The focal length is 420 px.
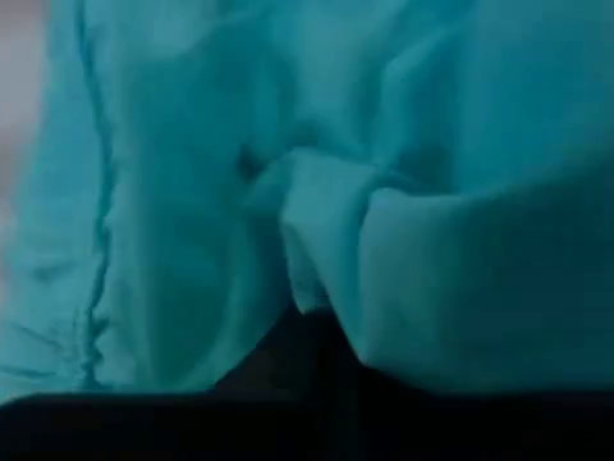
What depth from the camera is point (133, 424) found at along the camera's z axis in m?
0.04

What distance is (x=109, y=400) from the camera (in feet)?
0.11

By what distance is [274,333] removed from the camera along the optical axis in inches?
3.00

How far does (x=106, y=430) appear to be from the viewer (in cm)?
3.5

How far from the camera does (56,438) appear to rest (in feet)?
0.12

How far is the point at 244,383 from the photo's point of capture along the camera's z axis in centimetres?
5.9

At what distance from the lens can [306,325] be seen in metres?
0.08

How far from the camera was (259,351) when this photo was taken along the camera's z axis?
69 millimetres

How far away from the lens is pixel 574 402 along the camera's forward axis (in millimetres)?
36
